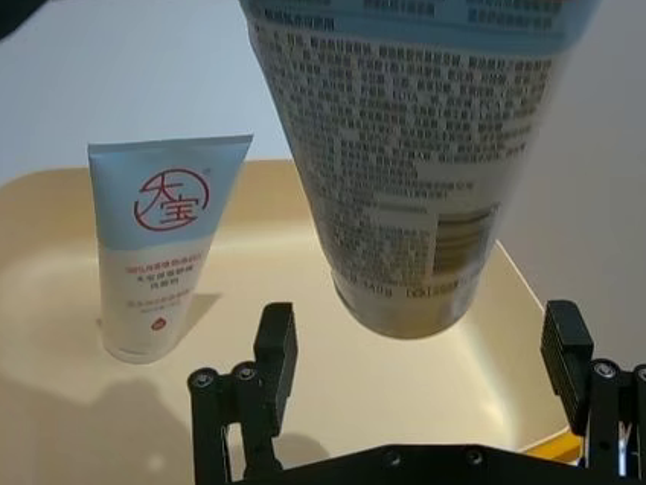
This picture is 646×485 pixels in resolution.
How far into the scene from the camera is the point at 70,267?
0.432 metres

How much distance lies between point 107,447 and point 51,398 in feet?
0.149

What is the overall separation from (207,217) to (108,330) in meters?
0.111

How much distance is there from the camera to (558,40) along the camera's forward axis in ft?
0.262

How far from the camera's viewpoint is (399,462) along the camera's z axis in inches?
4.74

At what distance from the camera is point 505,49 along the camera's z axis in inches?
3.19

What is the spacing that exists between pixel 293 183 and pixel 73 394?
20.8 centimetres

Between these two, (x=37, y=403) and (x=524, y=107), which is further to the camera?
(x=37, y=403)

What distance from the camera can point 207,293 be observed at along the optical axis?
17.74 inches

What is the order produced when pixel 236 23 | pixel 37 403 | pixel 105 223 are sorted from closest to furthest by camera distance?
pixel 105 223, pixel 37 403, pixel 236 23

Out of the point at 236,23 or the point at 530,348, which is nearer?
the point at 530,348

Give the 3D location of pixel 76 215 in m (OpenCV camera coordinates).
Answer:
(-0.164, -0.019, 0.418)

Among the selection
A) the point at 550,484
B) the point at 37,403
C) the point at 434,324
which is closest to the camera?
the point at 550,484

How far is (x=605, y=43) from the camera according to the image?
354 millimetres

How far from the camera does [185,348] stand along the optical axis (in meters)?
0.419

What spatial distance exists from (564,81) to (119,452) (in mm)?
364

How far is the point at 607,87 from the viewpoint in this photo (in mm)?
358

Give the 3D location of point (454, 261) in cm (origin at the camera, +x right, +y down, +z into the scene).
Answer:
(2.9, 0.4, 13.0)

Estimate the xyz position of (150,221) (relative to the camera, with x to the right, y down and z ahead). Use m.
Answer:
(-0.086, -0.011, 0.311)

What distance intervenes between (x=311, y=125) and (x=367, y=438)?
348mm

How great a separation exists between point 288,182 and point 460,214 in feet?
1.190

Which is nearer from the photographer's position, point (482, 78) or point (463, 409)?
point (482, 78)

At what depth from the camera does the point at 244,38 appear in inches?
26.79
